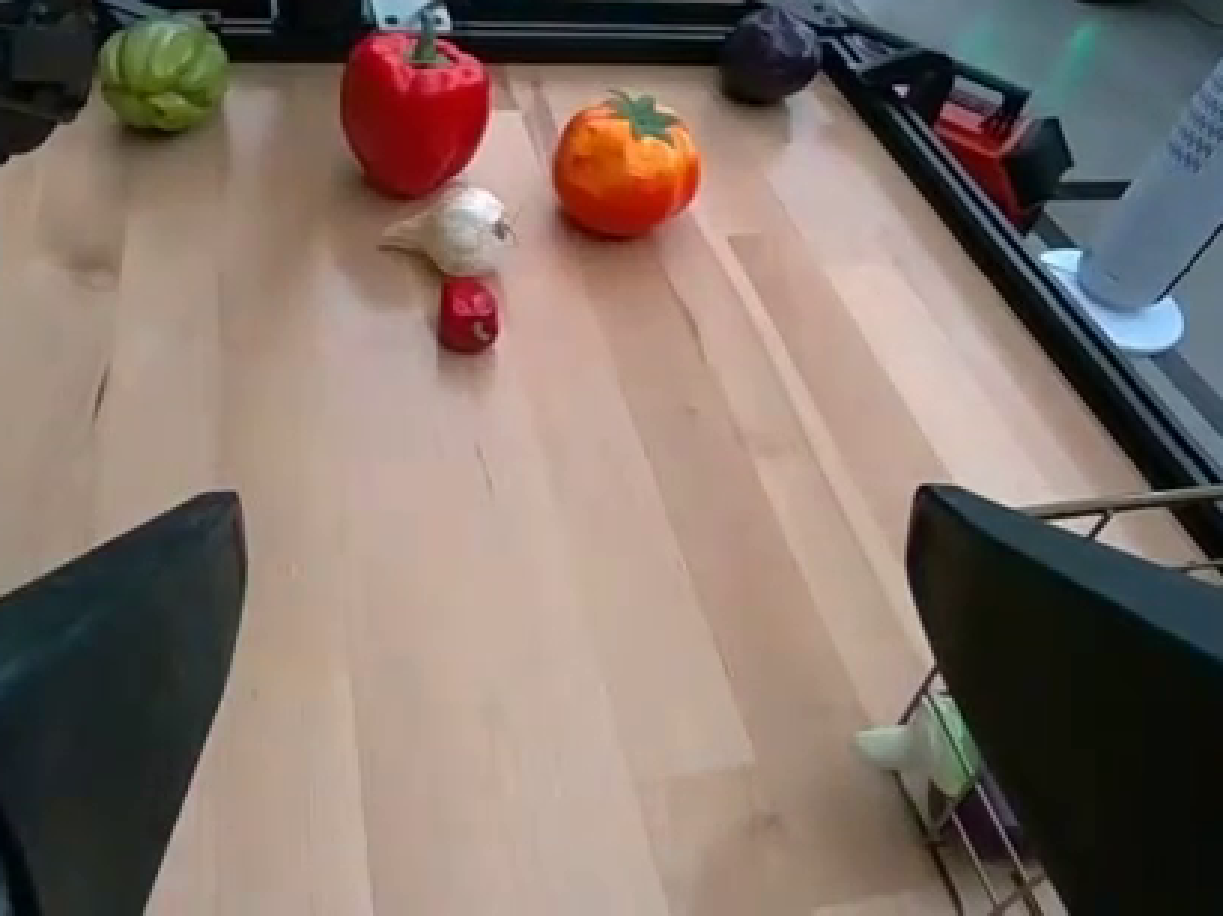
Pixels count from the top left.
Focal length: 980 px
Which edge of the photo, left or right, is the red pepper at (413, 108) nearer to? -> Left
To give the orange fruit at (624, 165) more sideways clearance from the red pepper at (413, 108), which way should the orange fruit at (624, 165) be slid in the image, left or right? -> Right
